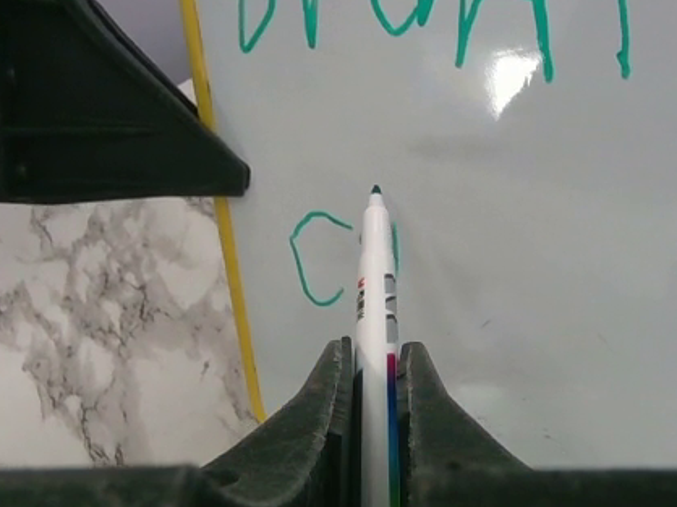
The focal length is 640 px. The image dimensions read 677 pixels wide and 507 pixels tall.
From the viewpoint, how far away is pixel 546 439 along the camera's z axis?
253mm

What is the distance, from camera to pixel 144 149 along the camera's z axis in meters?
0.229

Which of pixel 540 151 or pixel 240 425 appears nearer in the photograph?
pixel 540 151

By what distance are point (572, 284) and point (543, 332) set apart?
0.080 ft

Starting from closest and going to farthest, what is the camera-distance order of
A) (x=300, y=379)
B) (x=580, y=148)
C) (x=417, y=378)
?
1. (x=417, y=378)
2. (x=580, y=148)
3. (x=300, y=379)

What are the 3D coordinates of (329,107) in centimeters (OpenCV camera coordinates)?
(-0.3, -4.9, 22.0)

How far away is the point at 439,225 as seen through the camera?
0.225 meters

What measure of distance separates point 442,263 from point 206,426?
0.653ft

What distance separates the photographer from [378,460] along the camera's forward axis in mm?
110

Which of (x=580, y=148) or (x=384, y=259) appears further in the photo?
(x=580, y=148)

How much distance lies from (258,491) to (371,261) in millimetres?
103

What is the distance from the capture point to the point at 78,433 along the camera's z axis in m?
0.386

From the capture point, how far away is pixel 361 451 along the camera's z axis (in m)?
0.113

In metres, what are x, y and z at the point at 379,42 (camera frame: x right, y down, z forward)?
(0.013, -0.066, 0.201)

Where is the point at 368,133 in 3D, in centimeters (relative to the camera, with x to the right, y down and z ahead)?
(1.1, -4.1, 21.8)

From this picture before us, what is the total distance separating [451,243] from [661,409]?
0.332 ft

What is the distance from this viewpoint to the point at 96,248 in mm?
473

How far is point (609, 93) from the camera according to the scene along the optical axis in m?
0.179

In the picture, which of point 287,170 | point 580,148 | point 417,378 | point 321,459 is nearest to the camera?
point 321,459

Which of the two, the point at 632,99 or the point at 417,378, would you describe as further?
the point at 632,99

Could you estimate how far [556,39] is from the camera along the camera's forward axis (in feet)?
0.585

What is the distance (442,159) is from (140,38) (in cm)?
43.2

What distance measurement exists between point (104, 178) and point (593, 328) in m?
0.179
